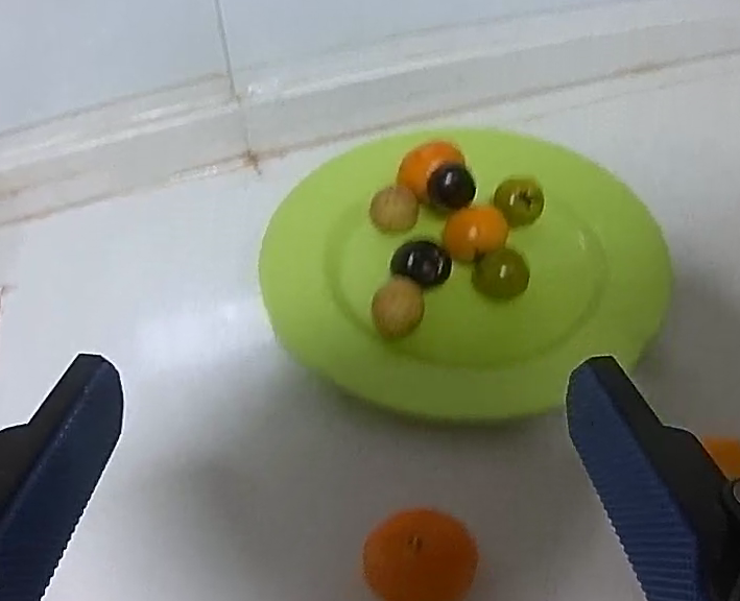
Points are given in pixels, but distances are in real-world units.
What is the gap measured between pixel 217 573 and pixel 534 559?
0.411 ft

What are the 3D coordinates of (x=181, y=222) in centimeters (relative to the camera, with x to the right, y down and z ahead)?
(-11.9, -4.7, 39.0)

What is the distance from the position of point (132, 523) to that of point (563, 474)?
0.185 meters

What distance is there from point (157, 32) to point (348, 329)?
0.730 ft

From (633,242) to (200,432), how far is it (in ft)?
0.801

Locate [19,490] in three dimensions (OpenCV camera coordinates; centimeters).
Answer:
(-4.6, 2.8, 7.5)

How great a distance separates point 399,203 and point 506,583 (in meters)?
0.206

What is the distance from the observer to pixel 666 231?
360mm

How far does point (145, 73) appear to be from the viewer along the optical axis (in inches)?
14.83

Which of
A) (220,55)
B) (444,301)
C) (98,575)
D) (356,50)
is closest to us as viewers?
(98,575)

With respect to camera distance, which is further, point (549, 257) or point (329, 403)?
point (549, 257)

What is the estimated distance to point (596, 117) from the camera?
1.468 ft

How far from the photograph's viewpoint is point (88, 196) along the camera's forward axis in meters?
0.407

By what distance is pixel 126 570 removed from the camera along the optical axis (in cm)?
24.0

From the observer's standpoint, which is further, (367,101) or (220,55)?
(367,101)

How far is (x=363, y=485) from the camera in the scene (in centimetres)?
26.7

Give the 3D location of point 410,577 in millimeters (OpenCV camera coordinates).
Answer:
(15, 98, 210)

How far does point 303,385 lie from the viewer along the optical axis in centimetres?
30.5

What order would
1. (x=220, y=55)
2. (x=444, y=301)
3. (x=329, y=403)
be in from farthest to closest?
1. (x=220, y=55)
2. (x=444, y=301)
3. (x=329, y=403)

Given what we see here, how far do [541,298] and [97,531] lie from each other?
0.791 feet

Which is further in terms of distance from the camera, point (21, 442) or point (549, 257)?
point (549, 257)

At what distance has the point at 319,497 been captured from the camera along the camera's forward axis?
0.865 ft

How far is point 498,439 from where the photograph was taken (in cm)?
27.8
